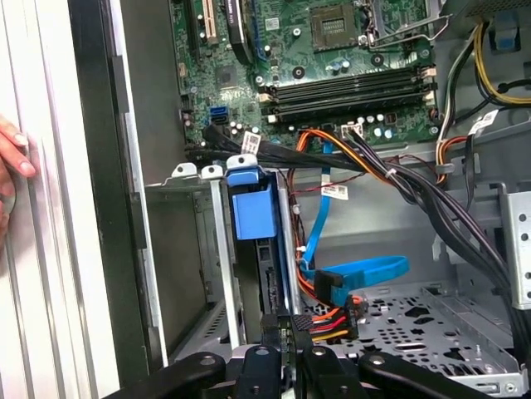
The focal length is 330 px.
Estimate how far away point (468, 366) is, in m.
0.196
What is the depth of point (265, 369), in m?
0.100
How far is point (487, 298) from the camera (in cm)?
27.0
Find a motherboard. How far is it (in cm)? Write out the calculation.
Position in the image: (270, 68)
Edge pixels: (177, 73), (436, 73)
Size in the image = 436 - 177 = 259 px
Real size ≈ 24.4 cm
Distance from the camera = focal length · real size / size in the image = 330 · 24.4 / 259 = 31.1 cm
